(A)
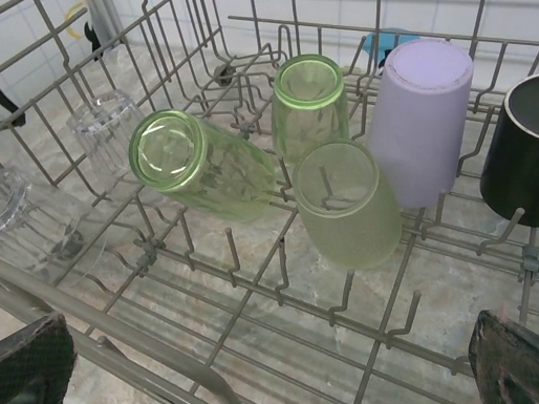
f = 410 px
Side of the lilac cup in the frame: right.
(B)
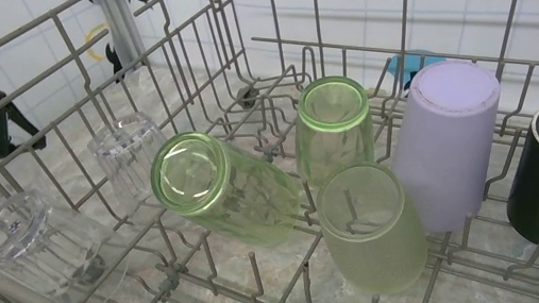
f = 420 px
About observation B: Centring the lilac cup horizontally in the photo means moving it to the left.
